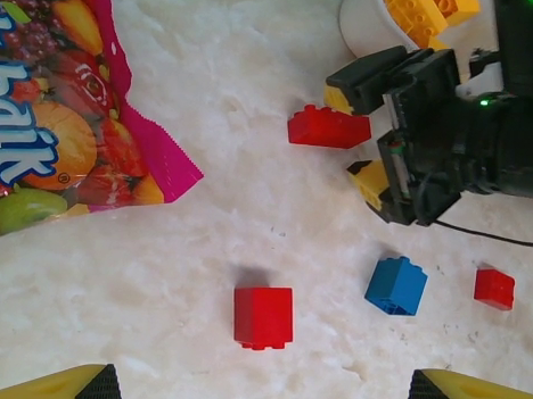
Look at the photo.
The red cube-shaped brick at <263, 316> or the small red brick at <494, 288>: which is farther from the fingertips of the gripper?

The small red brick.

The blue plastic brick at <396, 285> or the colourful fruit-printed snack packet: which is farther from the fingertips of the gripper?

The blue plastic brick.

